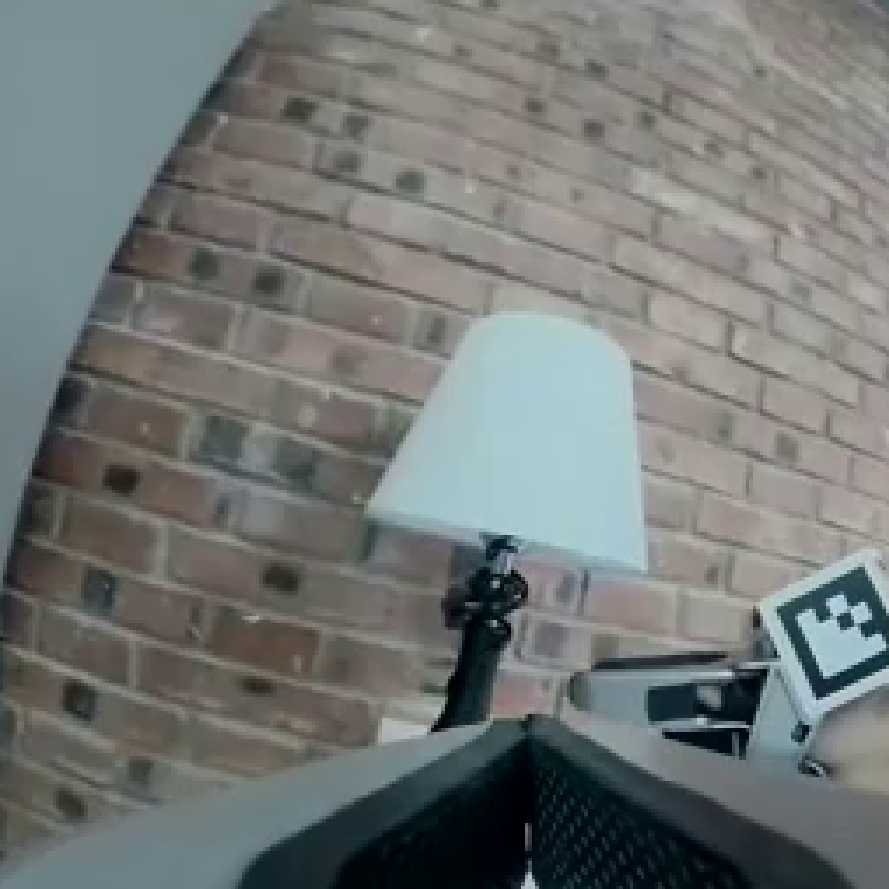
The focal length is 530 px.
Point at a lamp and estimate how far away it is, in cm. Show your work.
Position in the image: (519, 456)
Endpoints: (394, 526), (642, 506)
Size in pixels = sqrt((642 - 394)**2 + (526 - 506)**2) = 249 px
Real size ~ 16.7 cm
Distance = focal length * real size / size in pixels = 530 * 16.7 / 249 = 35.5 cm
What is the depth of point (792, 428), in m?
0.643
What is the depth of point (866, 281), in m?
0.717
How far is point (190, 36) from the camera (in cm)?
38.2
